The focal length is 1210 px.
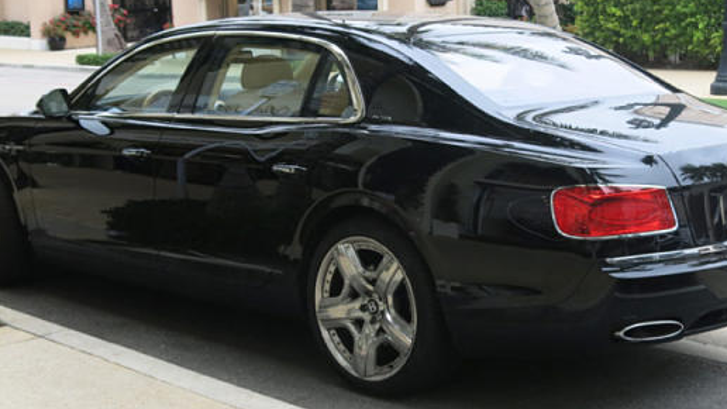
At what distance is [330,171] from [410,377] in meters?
0.94

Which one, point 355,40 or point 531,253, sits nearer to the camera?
point 531,253

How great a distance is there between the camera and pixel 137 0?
42.4 metres

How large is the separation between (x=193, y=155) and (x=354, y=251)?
114 cm

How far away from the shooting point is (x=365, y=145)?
5088 millimetres

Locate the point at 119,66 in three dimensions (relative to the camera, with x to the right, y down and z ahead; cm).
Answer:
(-136, -76, 672)

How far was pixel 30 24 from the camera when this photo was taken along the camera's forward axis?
38.2 meters

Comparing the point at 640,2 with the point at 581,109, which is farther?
the point at 640,2

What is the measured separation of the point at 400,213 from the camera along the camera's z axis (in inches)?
191

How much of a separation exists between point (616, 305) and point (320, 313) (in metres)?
1.43

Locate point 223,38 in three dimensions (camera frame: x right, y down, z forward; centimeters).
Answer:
(-71, -83, 609)

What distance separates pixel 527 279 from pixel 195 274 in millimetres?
1973

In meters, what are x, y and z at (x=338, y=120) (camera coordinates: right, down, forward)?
(-0.11, -0.37, 5.29)

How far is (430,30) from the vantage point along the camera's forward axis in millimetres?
5736

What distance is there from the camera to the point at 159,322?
6558mm

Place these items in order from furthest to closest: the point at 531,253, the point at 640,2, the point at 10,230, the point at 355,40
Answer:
1. the point at 640,2
2. the point at 10,230
3. the point at 355,40
4. the point at 531,253

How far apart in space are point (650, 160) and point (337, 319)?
1533mm

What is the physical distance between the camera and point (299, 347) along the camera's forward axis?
19.8 feet

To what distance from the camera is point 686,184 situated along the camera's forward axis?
454 centimetres

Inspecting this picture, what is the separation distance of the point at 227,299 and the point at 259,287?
29 centimetres

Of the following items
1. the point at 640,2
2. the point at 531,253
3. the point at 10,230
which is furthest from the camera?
the point at 640,2

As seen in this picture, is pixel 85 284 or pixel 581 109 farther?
pixel 85 284

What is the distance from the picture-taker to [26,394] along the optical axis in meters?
5.06
